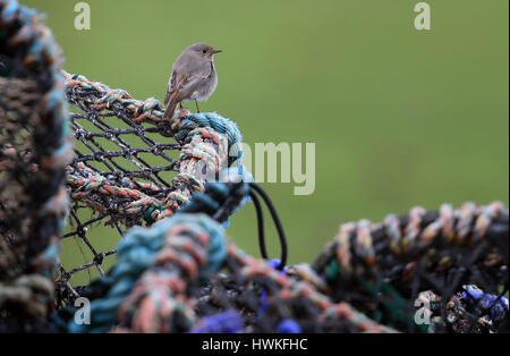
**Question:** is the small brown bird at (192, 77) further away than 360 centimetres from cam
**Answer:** no

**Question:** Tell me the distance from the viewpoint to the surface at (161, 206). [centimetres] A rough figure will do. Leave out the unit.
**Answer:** 98

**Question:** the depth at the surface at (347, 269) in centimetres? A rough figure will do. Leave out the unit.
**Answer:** 77

